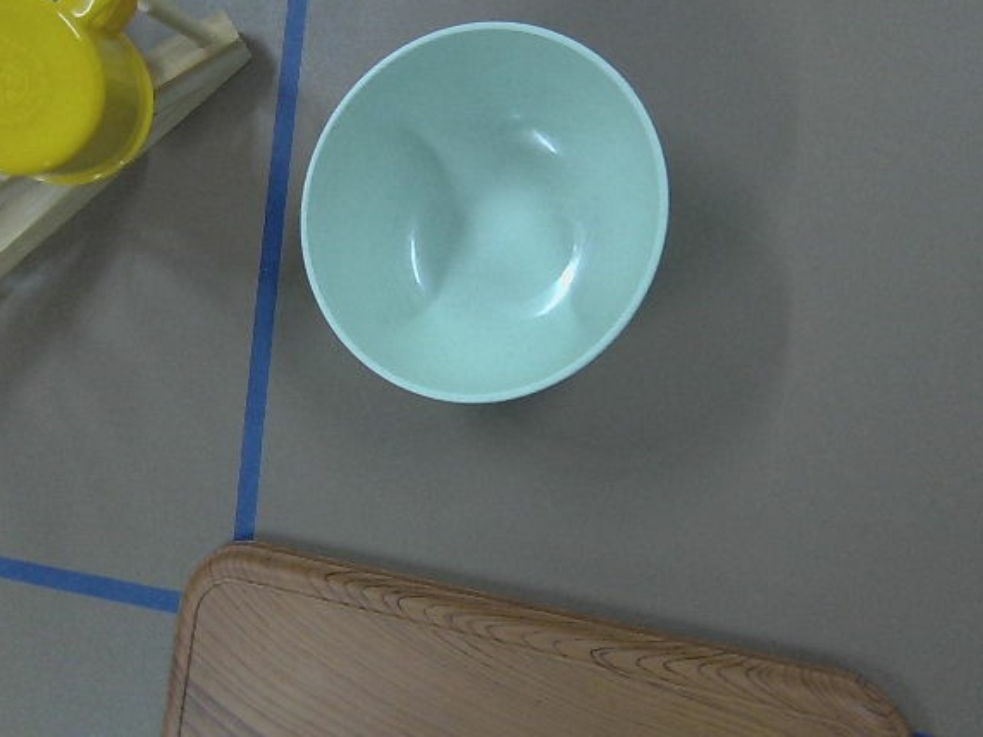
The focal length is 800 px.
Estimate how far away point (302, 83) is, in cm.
36.9
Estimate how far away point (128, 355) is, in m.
0.38
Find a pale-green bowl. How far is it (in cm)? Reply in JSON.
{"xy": [486, 202], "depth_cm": 33.5}
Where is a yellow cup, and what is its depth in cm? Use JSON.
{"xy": [47, 86], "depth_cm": 28.9}
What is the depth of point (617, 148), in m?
0.29
